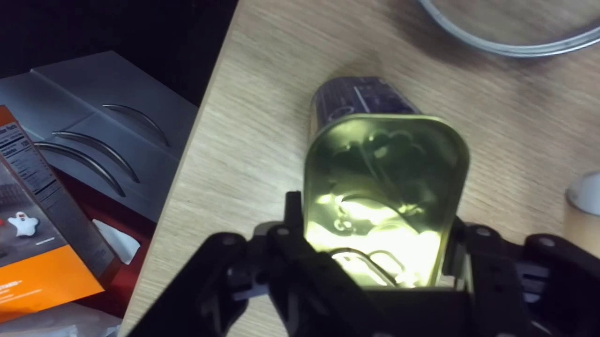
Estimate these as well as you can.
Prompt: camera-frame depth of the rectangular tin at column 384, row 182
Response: The camera is 5.2 inches from the rectangular tin at column 384, row 182.

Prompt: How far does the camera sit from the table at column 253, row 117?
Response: Around 8.3 inches.

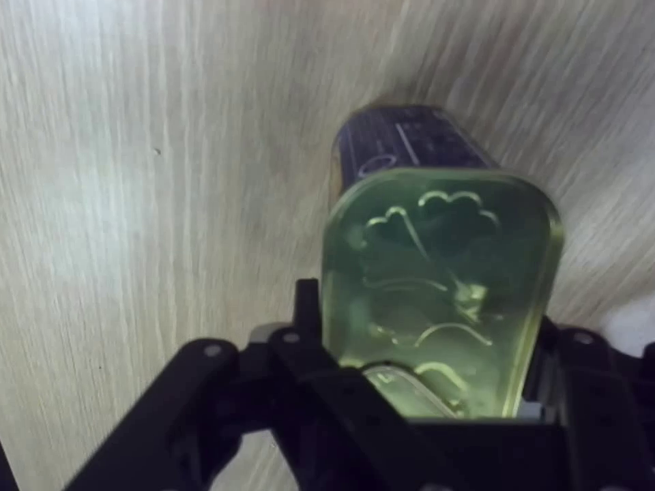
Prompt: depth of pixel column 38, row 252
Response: The camera is 9.4 inches from pixel column 38, row 252.

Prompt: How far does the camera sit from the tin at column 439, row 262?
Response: Around 5.1 inches.

